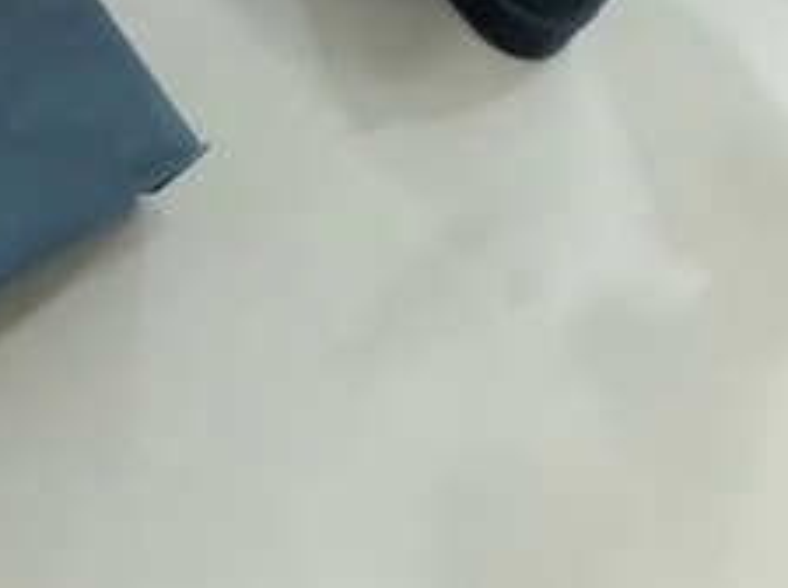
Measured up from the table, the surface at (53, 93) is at seven centimetres.
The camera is forty-three centimetres above the table.
